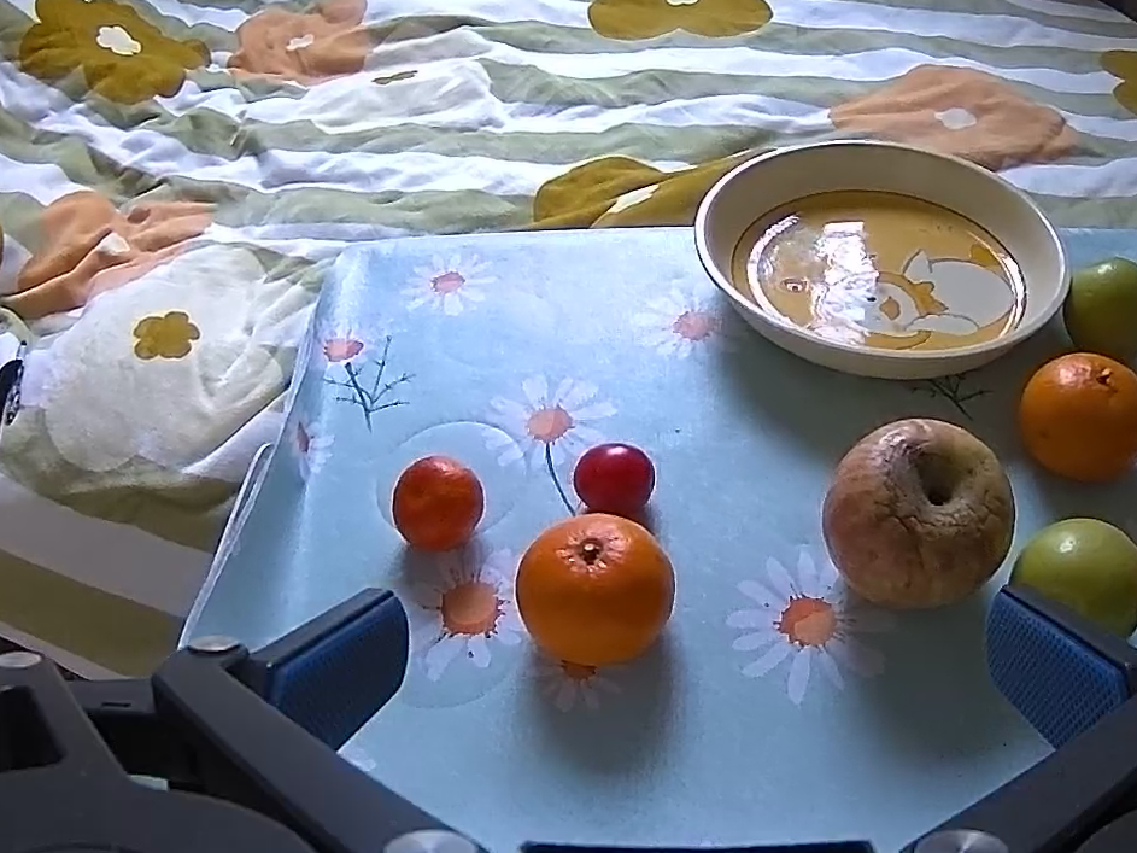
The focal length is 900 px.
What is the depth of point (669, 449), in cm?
40.7
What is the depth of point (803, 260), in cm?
49.3
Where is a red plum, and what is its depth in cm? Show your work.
Position in the image: (613, 479)
Edges: (573, 473), (654, 486)
Size in pixels = √((654 − 573)² + (486 − 473)²) = 82 px
Actual size ≈ 3.4 cm
Depth = focal length × actual size ÷ size in pixels = 900 × 3.4 ÷ 82 = 37.3 cm
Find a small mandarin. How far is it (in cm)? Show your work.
Position in the image: (435, 503)
Edges: (429, 554), (445, 456)
Size in pixels = √((445 − 429)² + (554 − 456)²) = 99 px
Actual size ≈ 4.1 cm
Depth = focal length × actual size ÷ size in pixels = 900 × 4.1 ÷ 99 = 37.3 cm
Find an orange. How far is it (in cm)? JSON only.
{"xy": [595, 590], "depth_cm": 30.6}
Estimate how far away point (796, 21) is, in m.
1.180
